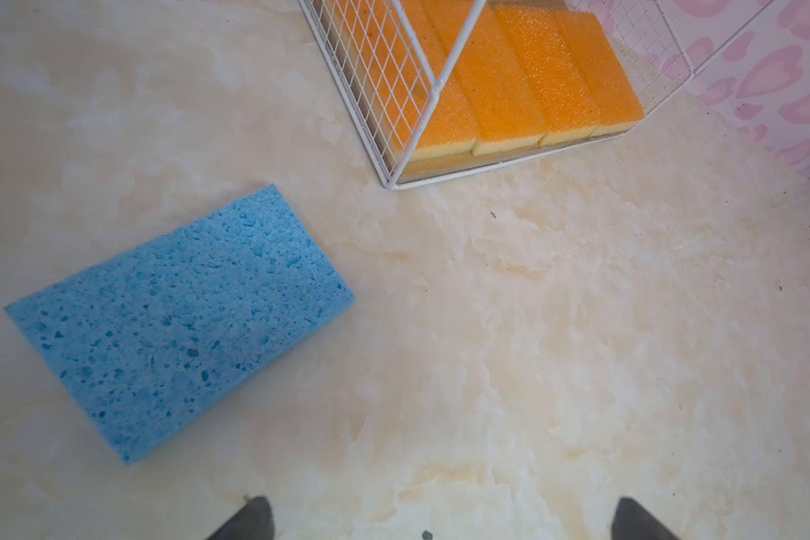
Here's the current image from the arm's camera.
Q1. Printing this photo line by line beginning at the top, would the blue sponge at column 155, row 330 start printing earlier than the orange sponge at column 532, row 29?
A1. no

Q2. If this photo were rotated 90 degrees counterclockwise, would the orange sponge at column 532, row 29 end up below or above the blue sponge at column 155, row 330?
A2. above

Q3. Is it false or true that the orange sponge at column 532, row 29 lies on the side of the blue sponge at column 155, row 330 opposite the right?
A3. false

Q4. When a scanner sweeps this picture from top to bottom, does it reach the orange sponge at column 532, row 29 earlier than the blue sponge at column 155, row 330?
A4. yes

